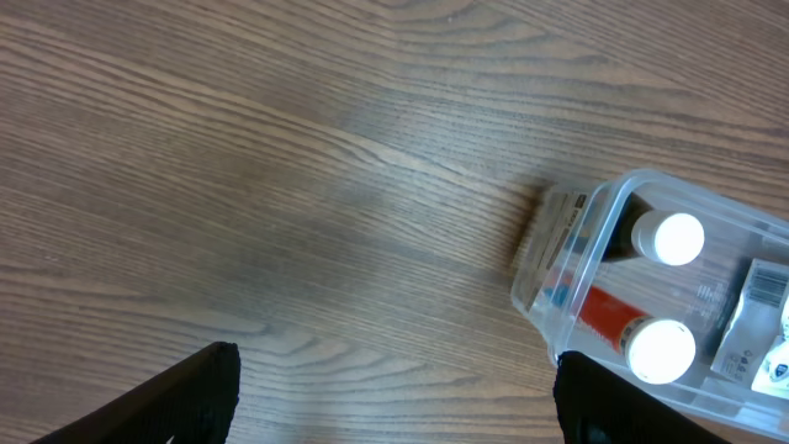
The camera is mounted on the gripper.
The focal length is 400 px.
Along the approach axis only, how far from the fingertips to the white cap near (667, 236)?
Looks like 12.1 centimeters.

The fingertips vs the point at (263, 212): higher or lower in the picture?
In the picture, the fingertips appear lower than the point at (263, 212).

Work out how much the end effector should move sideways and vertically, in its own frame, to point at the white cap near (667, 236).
It's 14.8 centimeters right and 2.9 centimeters down in the gripper's frame.

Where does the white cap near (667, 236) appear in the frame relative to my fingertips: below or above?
In the frame, the white cap near (667, 236) is above the fingertips.

